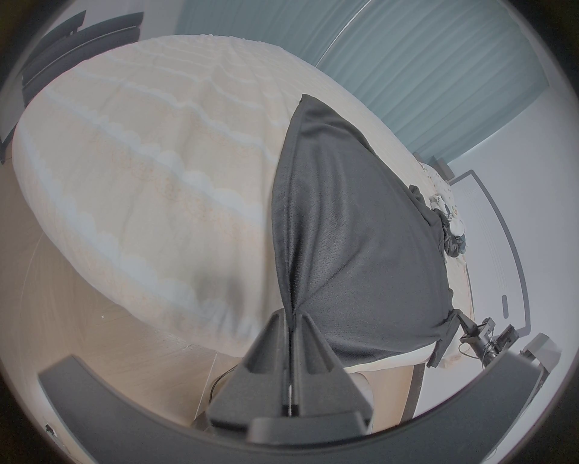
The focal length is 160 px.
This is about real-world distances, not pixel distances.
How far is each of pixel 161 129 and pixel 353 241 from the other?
0.740 feet

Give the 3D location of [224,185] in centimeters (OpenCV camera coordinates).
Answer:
(-5.2, -3.8, 11.8)

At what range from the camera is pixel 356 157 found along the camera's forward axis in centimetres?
25.3

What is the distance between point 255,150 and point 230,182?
54 mm

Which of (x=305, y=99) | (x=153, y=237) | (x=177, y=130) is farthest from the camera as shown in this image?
(x=305, y=99)

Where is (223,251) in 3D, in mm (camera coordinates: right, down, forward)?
(-44, 13, 101)

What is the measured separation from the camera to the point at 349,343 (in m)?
0.125

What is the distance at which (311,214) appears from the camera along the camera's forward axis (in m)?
0.147

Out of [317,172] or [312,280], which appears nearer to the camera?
[312,280]

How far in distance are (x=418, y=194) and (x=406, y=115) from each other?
56.07 inches

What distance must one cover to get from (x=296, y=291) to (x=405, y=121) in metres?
1.885

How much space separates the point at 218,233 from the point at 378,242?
185 millimetres

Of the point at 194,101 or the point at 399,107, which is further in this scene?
the point at 399,107

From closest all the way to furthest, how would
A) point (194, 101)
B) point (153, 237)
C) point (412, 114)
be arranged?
point (153, 237)
point (194, 101)
point (412, 114)

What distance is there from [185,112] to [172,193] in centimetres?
10.7

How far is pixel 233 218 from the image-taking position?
11.2cm

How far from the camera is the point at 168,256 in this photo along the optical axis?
0.082 metres

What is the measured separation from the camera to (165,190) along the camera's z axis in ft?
0.302

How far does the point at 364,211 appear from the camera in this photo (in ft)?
0.640

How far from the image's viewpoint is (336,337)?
0.121m

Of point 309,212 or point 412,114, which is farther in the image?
point 412,114

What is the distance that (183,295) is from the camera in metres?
0.081

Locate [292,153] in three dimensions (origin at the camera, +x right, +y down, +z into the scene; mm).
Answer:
(5, -90, 169)
